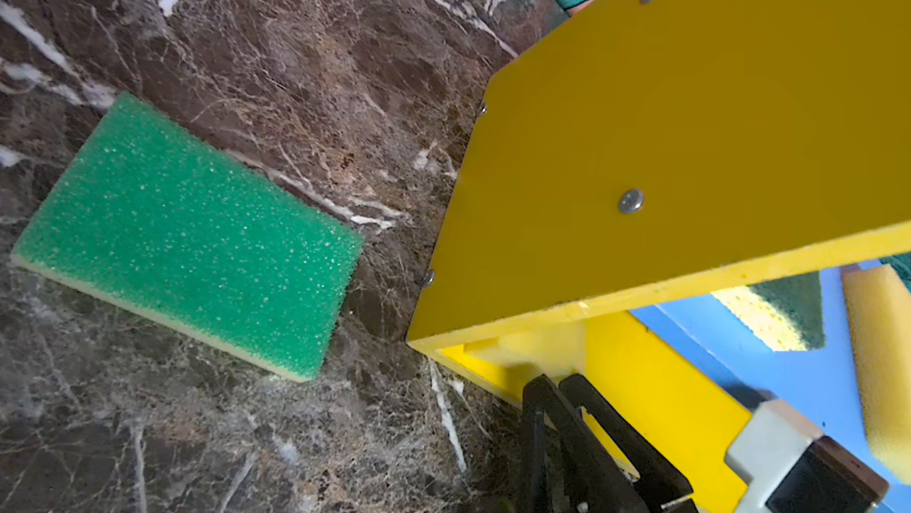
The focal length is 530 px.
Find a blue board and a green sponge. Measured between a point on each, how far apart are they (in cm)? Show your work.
Blue board: at (695, 325), depth ~ 20.2 cm
Green sponge: at (166, 230), depth ~ 20.2 cm
Offset across the image ~ 20.7 cm
Depth offset = 20.2 - 20.2 = 0.0 cm
Total distance = sqrt(offset across the image**2 + depth offset**2) = sqrt(20.7**2 + 0.0**2) = 20.7 cm
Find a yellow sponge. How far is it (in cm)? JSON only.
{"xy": [908, 428], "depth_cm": 28.7}
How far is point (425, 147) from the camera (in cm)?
33.2
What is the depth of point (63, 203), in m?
0.183
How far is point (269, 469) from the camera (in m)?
0.224
